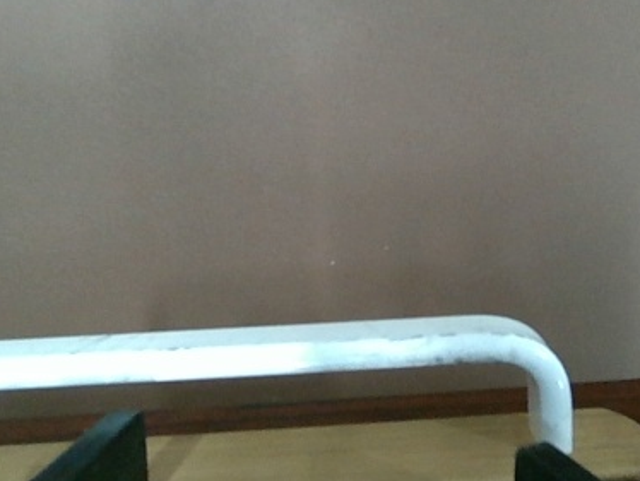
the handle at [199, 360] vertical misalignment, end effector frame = 0.023 m up.
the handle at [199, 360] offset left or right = 0.033 m to the left.
